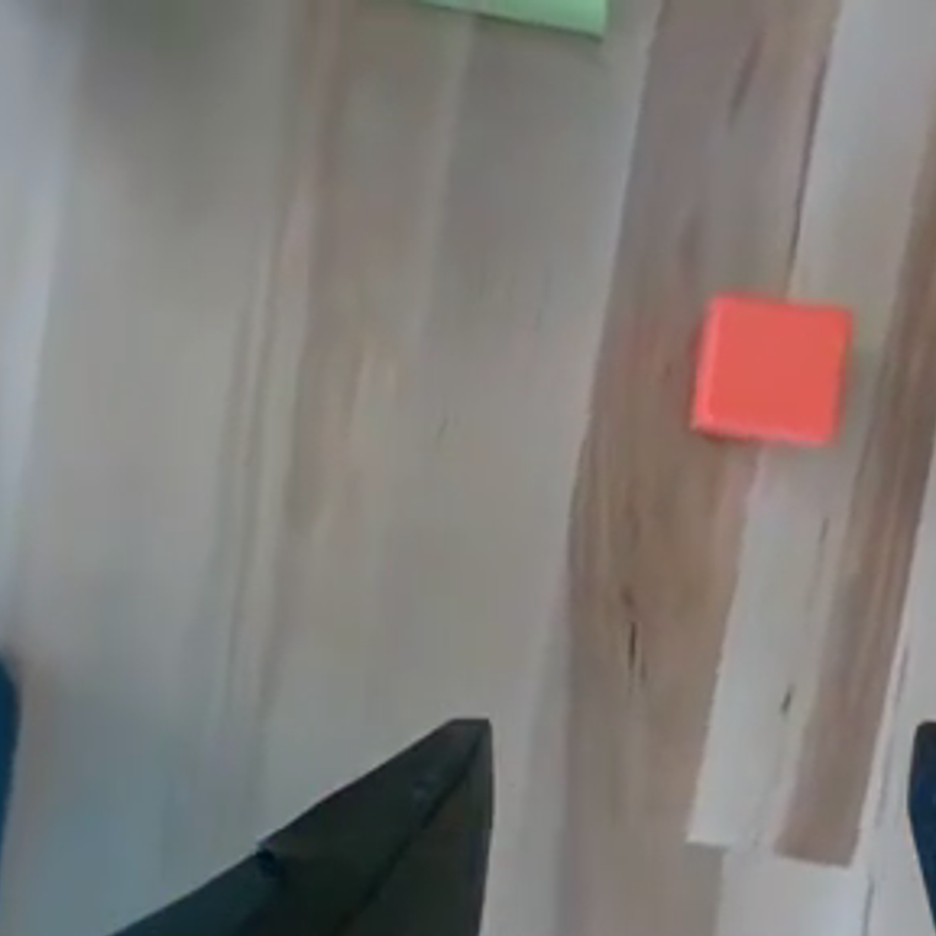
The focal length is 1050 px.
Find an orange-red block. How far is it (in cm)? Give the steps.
Location: (772, 354)
Edges: (701, 362), (843, 378)
Apparent size = sqrt((843 - 701)**2 + (378 - 362)**2) = 143 px
True size ~ 3.2 cm
Distance from the camera = focal length * true size / apparent size = 1050 * 3.2 / 143 = 23.5 cm
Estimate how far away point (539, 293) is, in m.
0.261
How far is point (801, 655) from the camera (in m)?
0.270
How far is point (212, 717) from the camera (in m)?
0.265
